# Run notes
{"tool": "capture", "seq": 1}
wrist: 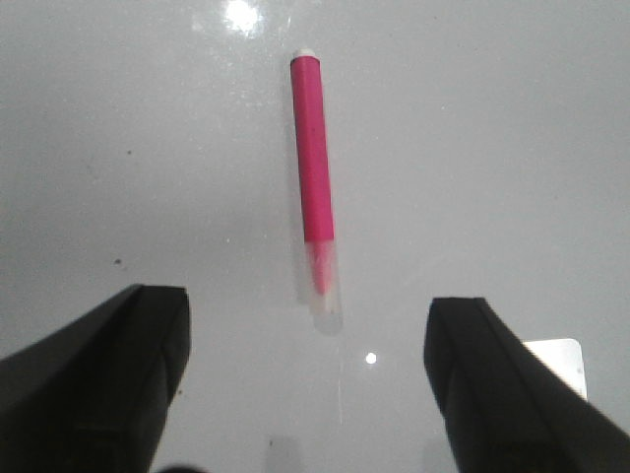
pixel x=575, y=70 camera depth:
26.4 cm
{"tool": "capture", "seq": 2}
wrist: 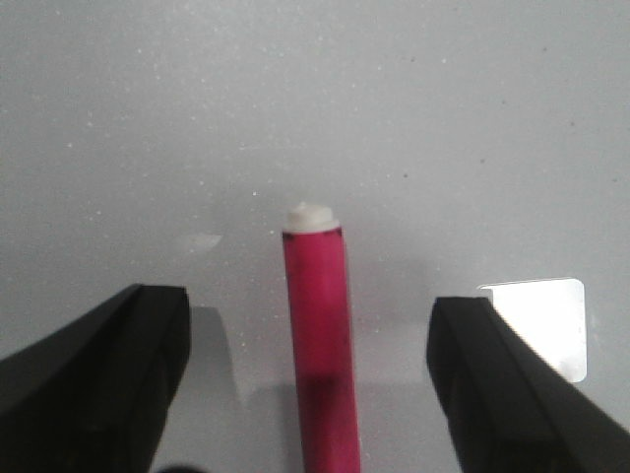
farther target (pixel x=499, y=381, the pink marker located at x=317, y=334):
The pink marker located at x=317, y=334
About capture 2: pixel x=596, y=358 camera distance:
13.4 cm
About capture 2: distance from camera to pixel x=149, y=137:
12.9 cm
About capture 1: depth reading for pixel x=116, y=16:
26.6 cm
